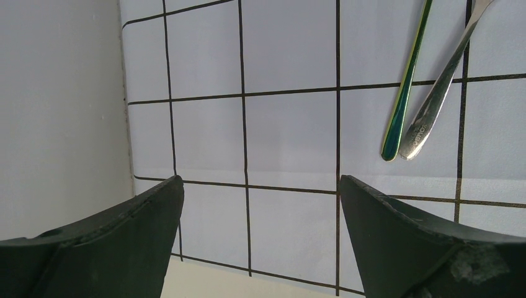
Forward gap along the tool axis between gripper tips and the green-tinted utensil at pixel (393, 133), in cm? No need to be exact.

5 centimetres.

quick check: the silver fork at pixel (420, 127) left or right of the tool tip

Right.

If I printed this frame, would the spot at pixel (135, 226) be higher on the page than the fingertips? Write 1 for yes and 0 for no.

0.

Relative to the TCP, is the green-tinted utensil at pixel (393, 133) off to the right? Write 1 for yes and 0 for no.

1

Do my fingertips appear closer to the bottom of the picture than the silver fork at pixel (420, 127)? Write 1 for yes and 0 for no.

1.

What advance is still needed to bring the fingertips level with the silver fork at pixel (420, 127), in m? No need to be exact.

0.05 metres.

